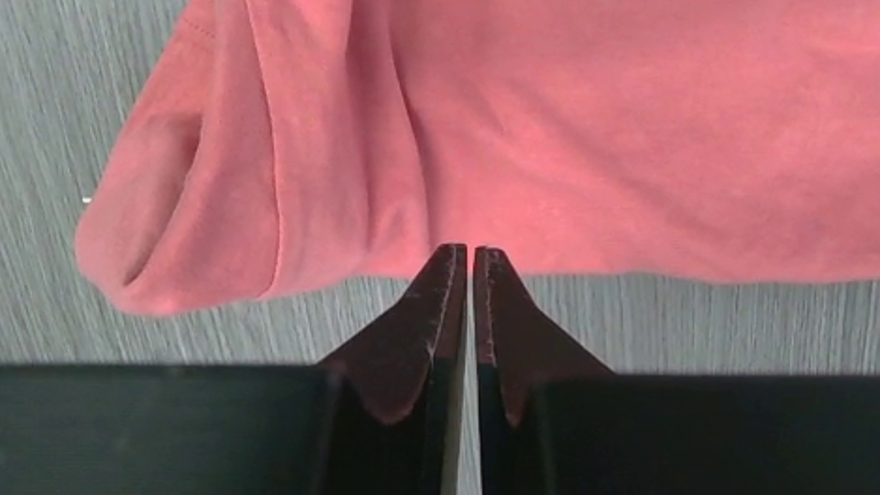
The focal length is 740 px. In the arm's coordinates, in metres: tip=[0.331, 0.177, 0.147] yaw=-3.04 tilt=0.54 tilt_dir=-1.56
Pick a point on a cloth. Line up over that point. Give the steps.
Cloth: pixel (700, 2)
Where the gripper would land: (456, 115)
Error right in the picture ≈ 0.085 m
Error up in the picture ≈ 0.039 m
Picture right, in the arm's axes = (cos(yaw), sin(yaw)) = (cos(-3.04), sin(-3.04)) = (-0.995, -0.101)
Picture up, in the arm's axes = (-sin(yaw), cos(yaw)) = (0.101, -0.995)
Move = error right × picture right + error up × picture up = 0.085 × (-0.995, -0.101) + 0.039 × (0.101, -0.995) = (-0.081, -0.047) m
Goal = tip + move = (0.331, 0.177) + (-0.081, -0.047) = (0.250, 0.130) m
Distance to move = √((-0.081)² + (-0.047)²) = 0.094 m
Already lined up (within 0.02 m)? 0.094 ≥ 0.02, so no
